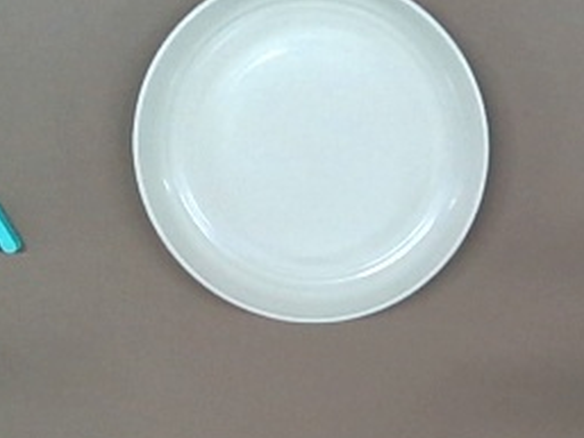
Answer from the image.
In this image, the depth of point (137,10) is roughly 20.2 in.
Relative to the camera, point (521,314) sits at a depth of 20.9 in.
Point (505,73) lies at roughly 19.8 in from the camera.
